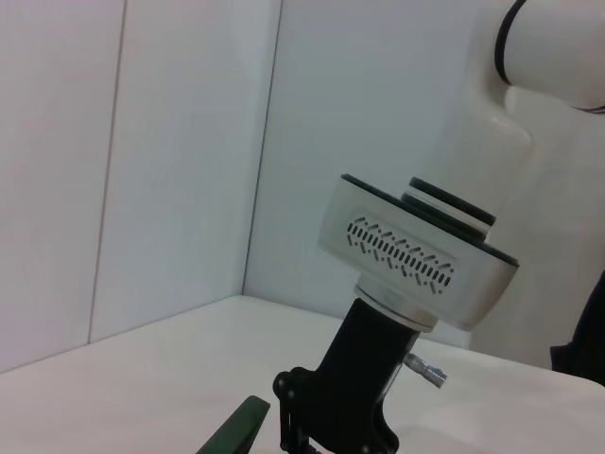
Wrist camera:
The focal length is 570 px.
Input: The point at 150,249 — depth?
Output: 0.769 m
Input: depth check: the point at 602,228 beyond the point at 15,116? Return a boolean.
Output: true
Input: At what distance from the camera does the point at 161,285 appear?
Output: 0.808 m
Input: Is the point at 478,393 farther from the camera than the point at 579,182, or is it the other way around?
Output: the point at 579,182
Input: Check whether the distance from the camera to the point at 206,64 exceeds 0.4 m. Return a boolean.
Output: true
